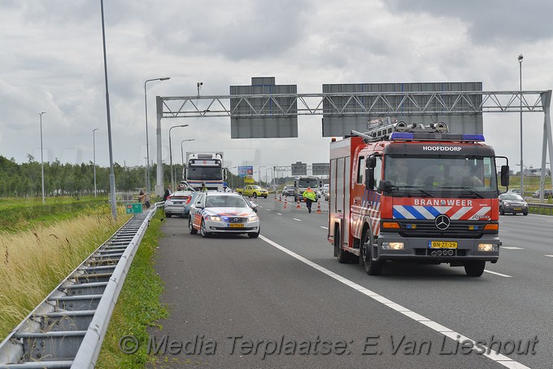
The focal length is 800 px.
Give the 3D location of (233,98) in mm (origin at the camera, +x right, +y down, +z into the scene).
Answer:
(-2920, -5841, 54750)

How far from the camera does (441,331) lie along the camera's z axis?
29.0 feet

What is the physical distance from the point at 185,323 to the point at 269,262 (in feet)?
26.4

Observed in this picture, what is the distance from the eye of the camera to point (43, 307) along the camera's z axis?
7637 millimetres

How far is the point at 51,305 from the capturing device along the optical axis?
7.92 meters

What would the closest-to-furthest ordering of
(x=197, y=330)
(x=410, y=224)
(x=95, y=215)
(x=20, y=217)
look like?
(x=197, y=330) → (x=410, y=224) → (x=95, y=215) → (x=20, y=217)

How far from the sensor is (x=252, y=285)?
13219 millimetres

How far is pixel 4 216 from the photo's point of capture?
144 feet

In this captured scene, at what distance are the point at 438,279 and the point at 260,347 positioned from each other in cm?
681

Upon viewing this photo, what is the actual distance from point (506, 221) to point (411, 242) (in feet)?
86.7

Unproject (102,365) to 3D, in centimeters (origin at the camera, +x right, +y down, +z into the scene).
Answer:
(-141, 146, 648)

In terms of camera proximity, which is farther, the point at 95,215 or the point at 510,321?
the point at 95,215

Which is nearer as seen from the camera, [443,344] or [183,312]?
[443,344]

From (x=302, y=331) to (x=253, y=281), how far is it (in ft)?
16.5

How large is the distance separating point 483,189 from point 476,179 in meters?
0.21

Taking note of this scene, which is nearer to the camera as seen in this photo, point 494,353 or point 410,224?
point 494,353

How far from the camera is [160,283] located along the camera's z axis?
13.2 meters

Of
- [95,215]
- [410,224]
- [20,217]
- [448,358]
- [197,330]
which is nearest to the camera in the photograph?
[448,358]

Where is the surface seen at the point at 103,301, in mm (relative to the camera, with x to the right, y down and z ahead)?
(-1528, 1036, 7078)

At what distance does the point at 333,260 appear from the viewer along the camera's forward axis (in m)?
17.9

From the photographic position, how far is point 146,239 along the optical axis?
23281mm

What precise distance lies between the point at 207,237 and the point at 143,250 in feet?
26.4

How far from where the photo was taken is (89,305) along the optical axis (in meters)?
8.12
